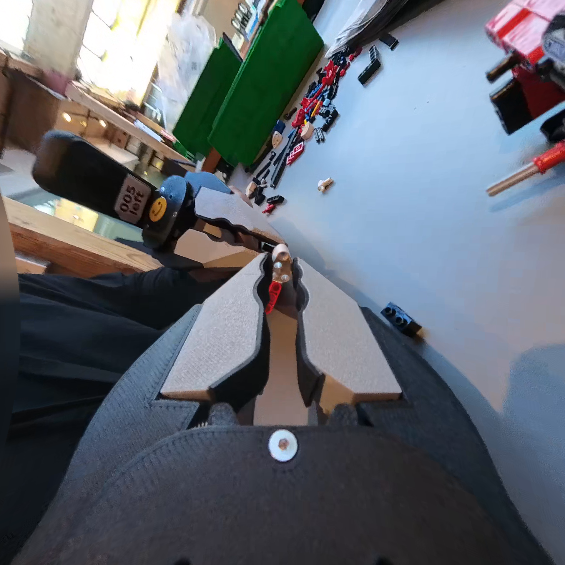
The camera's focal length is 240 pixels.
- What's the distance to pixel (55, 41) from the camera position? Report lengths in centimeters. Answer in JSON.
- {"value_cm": 342.7}
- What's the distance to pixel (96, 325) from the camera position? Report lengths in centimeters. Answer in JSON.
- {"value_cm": 30.0}
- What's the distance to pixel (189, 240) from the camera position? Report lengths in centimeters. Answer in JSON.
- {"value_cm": 20.2}
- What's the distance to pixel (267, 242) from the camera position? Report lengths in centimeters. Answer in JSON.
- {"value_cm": 16.9}
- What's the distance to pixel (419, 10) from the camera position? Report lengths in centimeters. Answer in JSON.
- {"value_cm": 22.7}
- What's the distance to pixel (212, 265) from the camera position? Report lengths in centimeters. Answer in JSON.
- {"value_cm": 18.4}
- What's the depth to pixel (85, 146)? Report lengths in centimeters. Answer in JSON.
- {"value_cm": 16.7}
